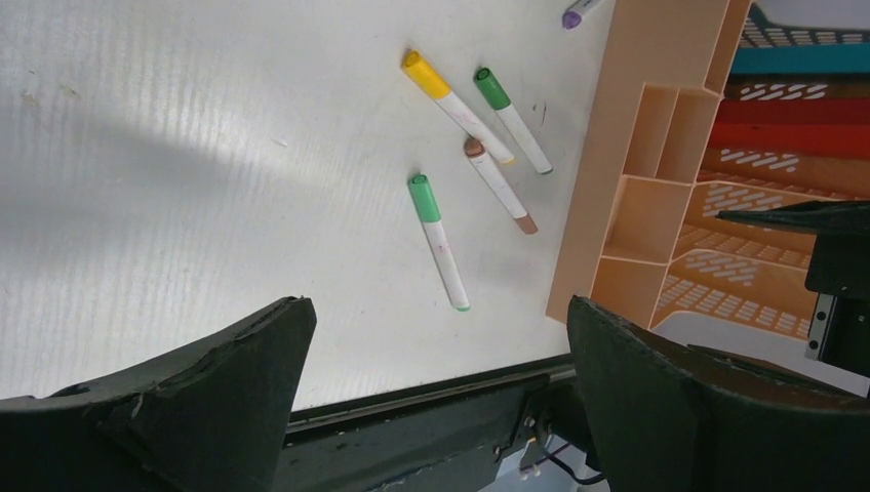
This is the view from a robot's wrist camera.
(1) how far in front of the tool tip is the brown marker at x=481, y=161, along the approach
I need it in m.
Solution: Still 0.163 m.
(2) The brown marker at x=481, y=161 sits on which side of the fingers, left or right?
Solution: My answer: right.
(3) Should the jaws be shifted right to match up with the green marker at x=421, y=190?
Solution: nope
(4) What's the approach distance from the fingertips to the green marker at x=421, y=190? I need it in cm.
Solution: Something like 12.5 cm.
